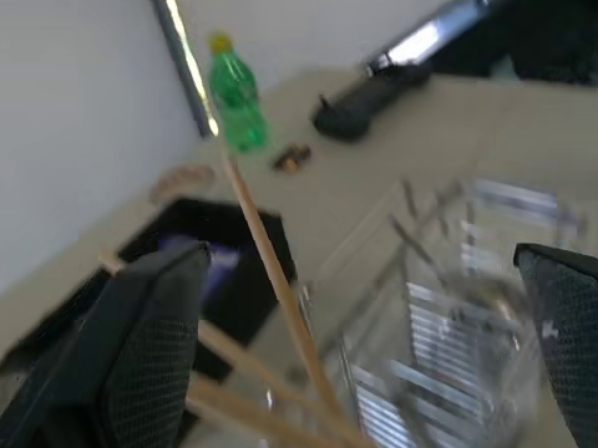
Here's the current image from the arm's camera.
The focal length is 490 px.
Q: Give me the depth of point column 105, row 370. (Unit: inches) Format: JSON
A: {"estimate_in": 2.4}
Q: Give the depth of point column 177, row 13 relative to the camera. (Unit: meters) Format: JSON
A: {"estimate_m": 0.904}
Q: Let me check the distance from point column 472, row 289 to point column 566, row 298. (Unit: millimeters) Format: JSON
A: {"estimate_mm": 347}
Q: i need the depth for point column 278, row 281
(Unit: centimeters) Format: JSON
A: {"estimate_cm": 20.5}
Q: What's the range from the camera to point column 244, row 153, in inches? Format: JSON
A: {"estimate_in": 27.6}
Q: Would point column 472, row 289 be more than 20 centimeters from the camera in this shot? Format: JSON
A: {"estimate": true}
